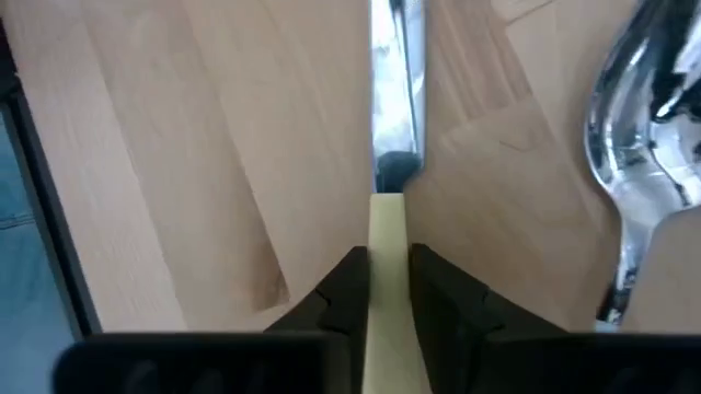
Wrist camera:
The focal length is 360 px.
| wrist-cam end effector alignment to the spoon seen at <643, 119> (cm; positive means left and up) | [-4.4, 4.6] |
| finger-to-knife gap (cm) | 3.3 |
